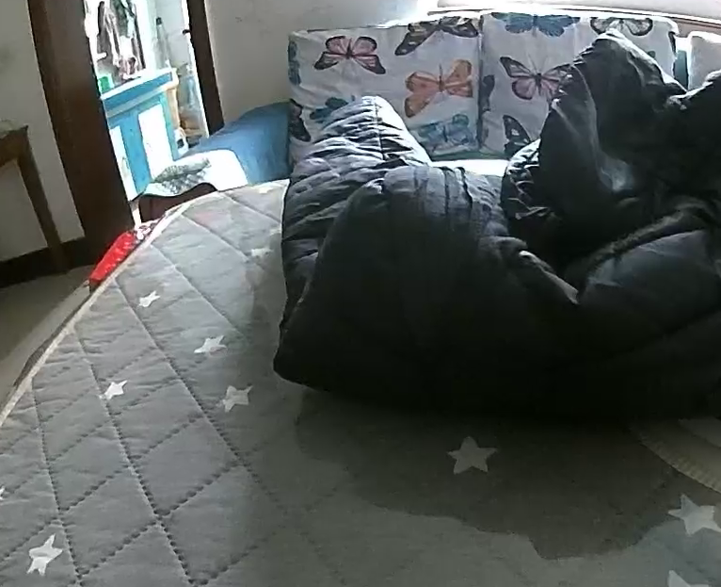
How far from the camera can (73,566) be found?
27.1 centimetres

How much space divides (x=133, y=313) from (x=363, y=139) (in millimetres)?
278

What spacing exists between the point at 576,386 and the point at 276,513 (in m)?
0.164

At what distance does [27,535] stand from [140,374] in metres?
0.151

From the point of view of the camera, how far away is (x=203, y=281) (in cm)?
53.3

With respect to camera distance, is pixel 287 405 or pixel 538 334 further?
pixel 287 405

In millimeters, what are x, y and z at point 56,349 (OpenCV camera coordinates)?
(-293, 32, 498)

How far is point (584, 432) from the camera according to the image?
0.282 metres

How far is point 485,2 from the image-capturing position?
2416 millimetres

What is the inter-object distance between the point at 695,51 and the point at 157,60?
2749 mm

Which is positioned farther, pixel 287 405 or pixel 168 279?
pixel 168 279

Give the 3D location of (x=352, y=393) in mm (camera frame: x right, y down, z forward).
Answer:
(-5, 56, 326)

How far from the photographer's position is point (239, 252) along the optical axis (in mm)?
571

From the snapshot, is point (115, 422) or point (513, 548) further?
point (115, 422)

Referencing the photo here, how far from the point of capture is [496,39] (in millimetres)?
1840

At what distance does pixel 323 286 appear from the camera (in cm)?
31.5

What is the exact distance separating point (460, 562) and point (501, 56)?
1913 millimetres

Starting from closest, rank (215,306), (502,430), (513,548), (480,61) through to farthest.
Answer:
(513,548) → (502,430) → (215,306) → (480,61)

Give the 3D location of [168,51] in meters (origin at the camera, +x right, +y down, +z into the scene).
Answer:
(-1.213, -1.486, 3.141)

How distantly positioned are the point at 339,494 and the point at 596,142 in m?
0.231

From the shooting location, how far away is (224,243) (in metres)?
0.604

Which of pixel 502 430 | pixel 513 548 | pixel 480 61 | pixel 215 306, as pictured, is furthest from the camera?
pixel 480 61

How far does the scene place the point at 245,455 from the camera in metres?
0.319
